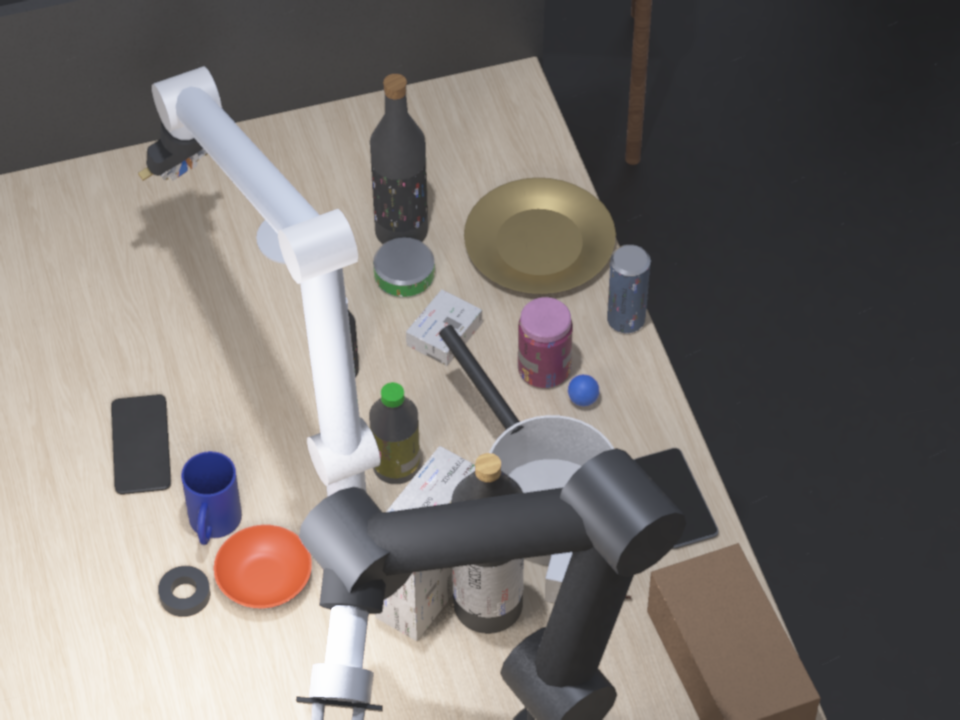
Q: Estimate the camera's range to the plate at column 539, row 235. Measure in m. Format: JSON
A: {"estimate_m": 3.45}
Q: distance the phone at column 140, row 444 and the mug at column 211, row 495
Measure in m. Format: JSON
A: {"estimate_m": 0.20}
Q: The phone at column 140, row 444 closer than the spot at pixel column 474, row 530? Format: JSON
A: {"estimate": false}
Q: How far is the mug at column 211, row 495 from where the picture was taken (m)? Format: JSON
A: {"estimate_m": 3.07}
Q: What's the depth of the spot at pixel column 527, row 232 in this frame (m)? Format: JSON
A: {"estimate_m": 3.45}
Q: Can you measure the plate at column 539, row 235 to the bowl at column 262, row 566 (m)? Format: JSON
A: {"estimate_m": 0.66}
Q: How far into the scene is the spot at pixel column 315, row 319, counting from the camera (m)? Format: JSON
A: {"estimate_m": 2.77}
